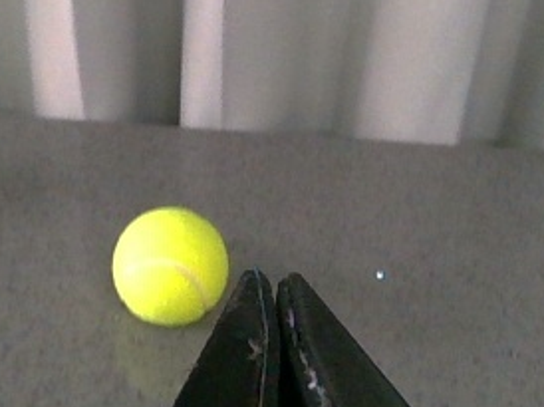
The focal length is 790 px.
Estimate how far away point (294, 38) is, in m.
0.647
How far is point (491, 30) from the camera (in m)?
0.636
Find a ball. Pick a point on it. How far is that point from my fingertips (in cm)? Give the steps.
Where the fingertips would meet: at (253, 294), depth ≈ 10.0 cm
Ball: at (171, 267), depth ≈ 44.0 cm
Ahead = object depth - fingertip depth = 44.0 - 10.0 = 34.0 cm
Right of the fingertips ≈ -1.9 cm
Down from the fingertips ≈ 6.1 cm
Distance = √(ahead² + right² + down²) = √(34.0² + (-1.9)² + 6.1²) = 34.6 cm
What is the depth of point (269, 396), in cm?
7.8
